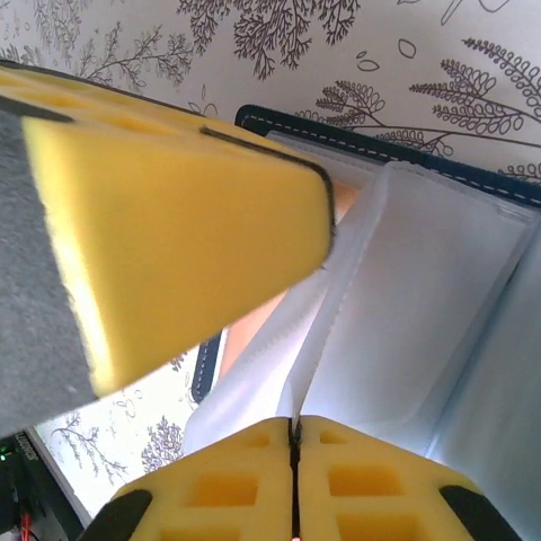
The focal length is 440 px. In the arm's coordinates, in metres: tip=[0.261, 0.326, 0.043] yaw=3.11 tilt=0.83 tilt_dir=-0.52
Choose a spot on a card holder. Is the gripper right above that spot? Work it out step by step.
Card holder: pixel (466, 282)
Where the gripper would land: (349, 410)
Error right in the picture: about 0.025 m
Error up in the picture: about 0.033 m
Picture right, in the arm's axes = (cos(yaw), sin(yaw)) = (cos(3.11), sin(3.11)) = (-1.000, 0.032)
Picture up, in the arm's axes = (-sin(yaw), cos(yaw)) = (-0.032, -1.000)
Move = error right * picture right + error up * picture up = 0.025 * (-1.000, 0.032) + 0.033 * (-0.032, -1.000) = (-0.026, -0.032) m
Target = tip + move = (0.261, 0.326) + (-0.026, -0.032) = (0.235, 0.294) m
Length of the move = sqrt((-0.026)^2 + (-0.032)^2) = 0.041 m
Lined up (within 0.02 m)? 0.041 >= 0.02, so no
